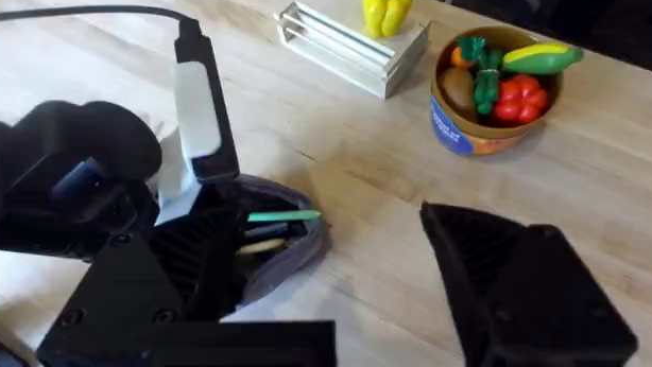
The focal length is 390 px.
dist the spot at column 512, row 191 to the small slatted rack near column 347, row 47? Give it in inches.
approx. 11.4 inches
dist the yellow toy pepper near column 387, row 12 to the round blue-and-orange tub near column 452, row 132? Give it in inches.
approx. 6.5 inches
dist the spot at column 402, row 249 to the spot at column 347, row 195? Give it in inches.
approx. 3.8 inches
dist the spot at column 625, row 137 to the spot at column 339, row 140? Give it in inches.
approx. 14.4 inches
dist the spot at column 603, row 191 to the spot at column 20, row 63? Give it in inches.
approx. 34.1 inches
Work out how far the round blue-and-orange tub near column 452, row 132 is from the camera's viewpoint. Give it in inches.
approx. 17.6 inches
